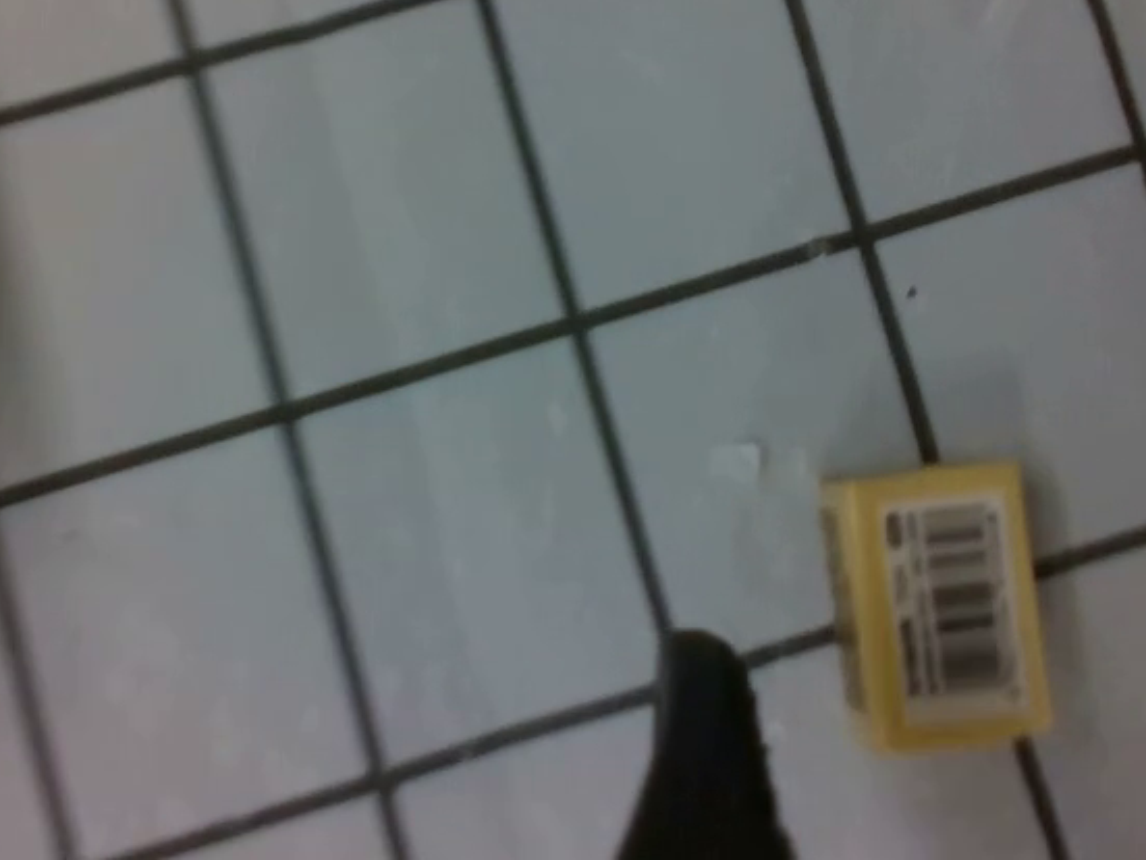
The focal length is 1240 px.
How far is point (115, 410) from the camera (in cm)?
16.9
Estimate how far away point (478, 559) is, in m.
0.170
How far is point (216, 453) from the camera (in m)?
0.169
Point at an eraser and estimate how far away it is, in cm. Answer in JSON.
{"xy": [935, 599], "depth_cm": 16.5}
